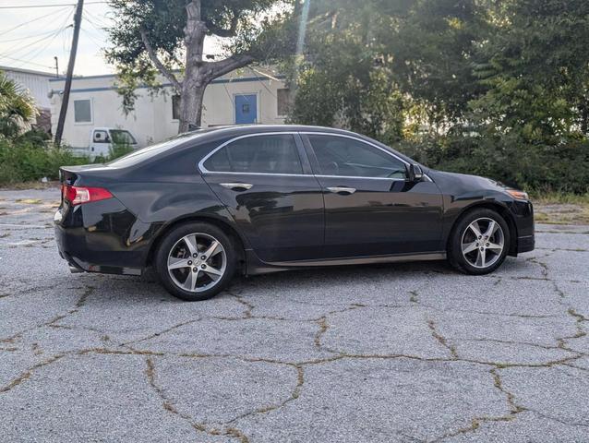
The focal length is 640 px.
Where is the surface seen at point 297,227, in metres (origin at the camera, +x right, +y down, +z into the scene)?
(0.03, 0.06, 5.95)

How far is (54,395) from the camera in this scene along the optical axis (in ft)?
12.0

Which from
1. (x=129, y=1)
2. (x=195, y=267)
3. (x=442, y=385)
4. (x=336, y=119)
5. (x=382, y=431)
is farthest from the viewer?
(x=129, y=1)

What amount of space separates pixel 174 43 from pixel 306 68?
18.5ft

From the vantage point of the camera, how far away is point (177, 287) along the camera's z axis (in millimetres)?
5562

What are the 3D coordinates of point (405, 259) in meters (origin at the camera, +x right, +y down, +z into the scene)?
(1.11, 0.38, 6.42)

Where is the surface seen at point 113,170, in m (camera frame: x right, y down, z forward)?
(-1.58, -0.44, 5.59)

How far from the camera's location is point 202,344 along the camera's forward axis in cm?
453

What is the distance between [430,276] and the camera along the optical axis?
21.7 ft

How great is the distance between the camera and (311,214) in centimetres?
599

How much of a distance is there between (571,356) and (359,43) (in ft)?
46.6

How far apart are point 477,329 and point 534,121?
1075cm

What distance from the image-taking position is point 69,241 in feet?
17.9

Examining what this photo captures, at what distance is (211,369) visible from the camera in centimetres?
406

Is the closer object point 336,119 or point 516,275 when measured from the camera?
point 516,275

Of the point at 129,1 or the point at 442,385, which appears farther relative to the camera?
the point at 129,1

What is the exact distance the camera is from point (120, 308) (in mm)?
5484

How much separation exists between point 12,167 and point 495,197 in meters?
14.8

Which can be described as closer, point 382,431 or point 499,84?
point 382,431

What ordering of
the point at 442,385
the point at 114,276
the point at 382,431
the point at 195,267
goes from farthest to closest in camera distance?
the point at 114,276 → the point at 195,267 → the point at 442,385 → the point at 382,431

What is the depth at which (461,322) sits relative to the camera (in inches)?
199

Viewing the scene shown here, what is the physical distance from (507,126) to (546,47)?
1.87m

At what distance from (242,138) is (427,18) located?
1298 centimetres
